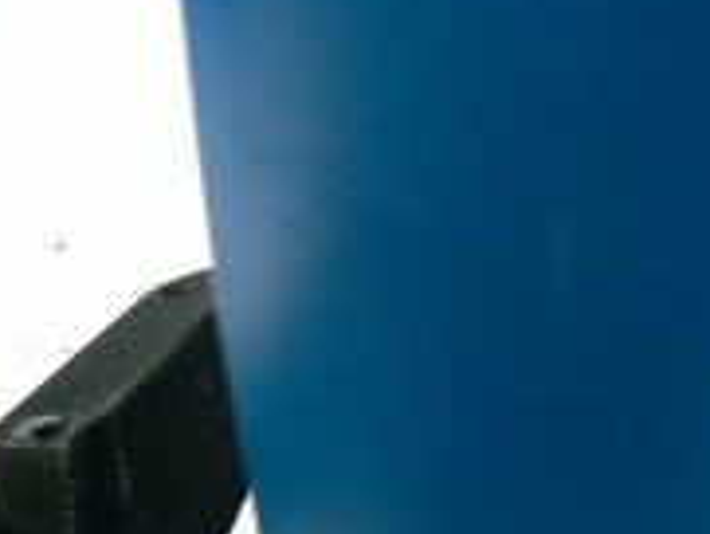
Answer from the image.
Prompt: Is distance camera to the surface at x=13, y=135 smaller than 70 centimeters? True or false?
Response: true

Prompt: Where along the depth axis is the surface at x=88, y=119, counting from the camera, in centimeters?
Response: 29.8 centimeters

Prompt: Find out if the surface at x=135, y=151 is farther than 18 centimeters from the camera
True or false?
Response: true

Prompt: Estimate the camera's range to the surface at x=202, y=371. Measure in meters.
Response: 0.083 meters

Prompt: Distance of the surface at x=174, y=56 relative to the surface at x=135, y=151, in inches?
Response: 2.6 inches

